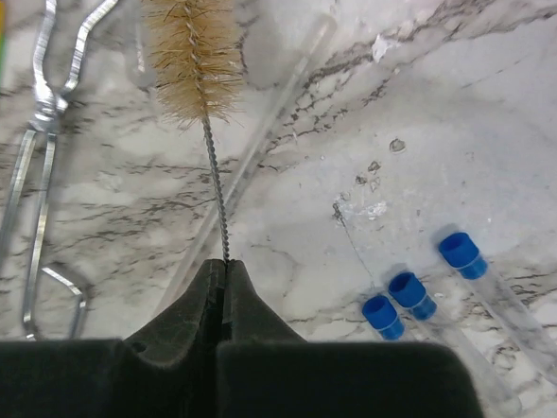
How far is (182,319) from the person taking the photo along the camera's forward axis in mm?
88

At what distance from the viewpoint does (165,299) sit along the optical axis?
0.188m

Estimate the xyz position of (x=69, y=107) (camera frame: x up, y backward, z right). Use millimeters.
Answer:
(43, -165, -87)

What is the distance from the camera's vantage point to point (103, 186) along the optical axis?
17.4 centimetres

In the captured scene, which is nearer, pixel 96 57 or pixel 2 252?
pixel 96 57

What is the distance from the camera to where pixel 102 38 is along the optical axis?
0.515 feet

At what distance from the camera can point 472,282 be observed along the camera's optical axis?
0.178m

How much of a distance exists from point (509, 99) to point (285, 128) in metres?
0.084

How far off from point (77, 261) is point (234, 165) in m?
0.088

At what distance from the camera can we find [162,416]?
0.163ft

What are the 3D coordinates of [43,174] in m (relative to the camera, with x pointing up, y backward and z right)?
(0.015, -0.173, -0.104)

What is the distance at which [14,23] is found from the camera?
0.511 ft

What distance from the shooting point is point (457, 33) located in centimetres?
15.6

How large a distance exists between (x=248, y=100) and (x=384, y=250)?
0.085 m

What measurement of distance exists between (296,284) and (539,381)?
0.396ft

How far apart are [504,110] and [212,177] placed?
0.380 ft

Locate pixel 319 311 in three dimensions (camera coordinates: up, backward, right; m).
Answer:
(-0.047, -0.188, 0.018)

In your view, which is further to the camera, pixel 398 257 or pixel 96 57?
pixel 398 257

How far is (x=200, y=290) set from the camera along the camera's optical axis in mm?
107

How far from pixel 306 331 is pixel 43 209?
133 mm
